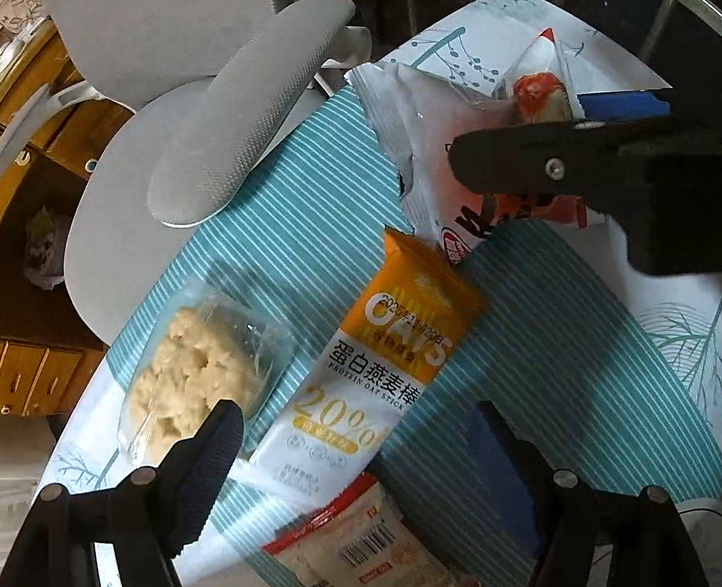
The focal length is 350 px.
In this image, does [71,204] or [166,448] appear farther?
[71,204]

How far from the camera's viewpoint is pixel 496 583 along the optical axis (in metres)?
0.12

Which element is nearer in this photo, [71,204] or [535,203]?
[535,203]

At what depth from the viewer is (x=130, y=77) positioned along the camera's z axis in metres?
0.40

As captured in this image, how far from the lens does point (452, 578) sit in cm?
11.4

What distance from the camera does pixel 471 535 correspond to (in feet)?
0.42

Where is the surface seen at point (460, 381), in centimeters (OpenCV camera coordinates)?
(4.3, 3.7, 14.6)

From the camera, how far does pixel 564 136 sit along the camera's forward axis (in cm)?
6.5

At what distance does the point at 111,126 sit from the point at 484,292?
803 millimetres

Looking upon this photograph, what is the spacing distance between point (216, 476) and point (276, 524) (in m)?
0.09

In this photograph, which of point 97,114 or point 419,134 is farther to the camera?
point 97,114

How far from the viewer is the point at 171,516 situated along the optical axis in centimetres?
5.9

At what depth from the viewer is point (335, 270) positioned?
166mm

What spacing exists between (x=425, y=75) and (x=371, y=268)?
0.09 metres

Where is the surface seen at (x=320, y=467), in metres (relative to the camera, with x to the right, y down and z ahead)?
(-0.016, 0.069, 0.129)

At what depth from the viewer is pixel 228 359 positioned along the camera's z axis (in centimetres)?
14.0

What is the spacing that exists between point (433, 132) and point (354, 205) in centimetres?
6.9
